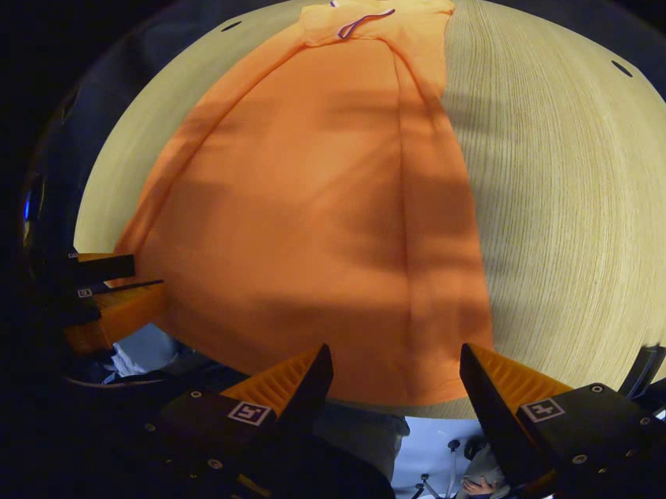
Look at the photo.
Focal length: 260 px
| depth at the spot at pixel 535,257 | 11.6cm |
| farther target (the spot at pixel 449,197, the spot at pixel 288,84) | The spot at pixel 288,84 |
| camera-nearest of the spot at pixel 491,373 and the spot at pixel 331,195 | The spot at pixel 491,373 |
